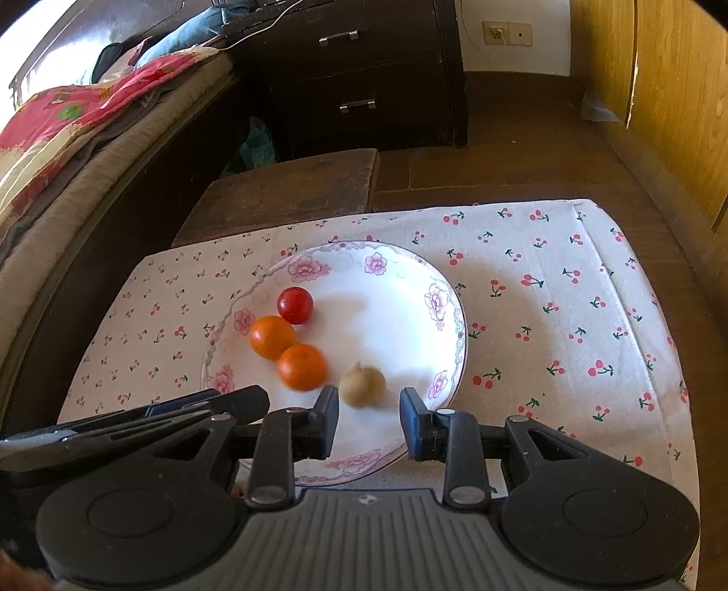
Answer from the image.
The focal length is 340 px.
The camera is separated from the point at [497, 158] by 77 cm.
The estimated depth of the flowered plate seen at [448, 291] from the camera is 21 cm.
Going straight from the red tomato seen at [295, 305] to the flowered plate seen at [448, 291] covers 11 cm.
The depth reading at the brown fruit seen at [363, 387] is 20 cm.
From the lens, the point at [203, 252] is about 36 cm away.
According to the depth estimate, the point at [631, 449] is 15 cm from the camera.
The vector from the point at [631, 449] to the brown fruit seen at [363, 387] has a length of 18 cm.
